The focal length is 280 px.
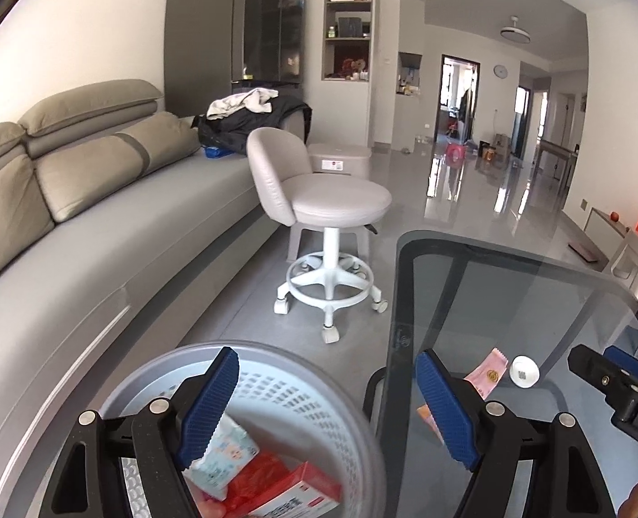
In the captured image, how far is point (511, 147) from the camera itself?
429.0cm

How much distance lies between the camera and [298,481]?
201mm

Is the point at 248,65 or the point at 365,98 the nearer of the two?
the point at 248,65

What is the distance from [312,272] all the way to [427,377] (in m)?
0.79

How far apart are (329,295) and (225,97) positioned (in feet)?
3.96

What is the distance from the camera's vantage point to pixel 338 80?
1.84 meters

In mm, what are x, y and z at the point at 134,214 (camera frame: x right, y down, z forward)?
(-428, -111, 531)

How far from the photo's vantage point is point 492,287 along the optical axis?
0.39 metres

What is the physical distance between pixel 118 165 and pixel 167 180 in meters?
0.24

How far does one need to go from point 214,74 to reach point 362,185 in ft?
3.75

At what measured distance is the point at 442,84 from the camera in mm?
4011

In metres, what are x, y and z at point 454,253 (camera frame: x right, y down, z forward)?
(0.249, -0.013, 0.468)

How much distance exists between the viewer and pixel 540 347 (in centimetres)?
27.3

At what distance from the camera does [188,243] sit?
575mm

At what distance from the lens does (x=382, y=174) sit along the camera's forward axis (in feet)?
8.68

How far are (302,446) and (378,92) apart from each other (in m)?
3.88

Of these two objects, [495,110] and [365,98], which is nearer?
[365,98]

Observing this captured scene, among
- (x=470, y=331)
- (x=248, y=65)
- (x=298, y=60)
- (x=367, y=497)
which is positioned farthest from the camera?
(x=298, y=60)

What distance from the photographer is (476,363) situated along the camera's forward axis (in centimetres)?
26.3

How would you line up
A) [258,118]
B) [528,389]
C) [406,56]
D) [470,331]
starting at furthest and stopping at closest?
[406,56] > [258,118] > [470,331] > [528,389]

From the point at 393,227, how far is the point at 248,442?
56.64 inches

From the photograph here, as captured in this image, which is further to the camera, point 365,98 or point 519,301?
point 365,98

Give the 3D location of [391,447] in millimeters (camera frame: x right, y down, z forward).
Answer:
(61, 160, 190)
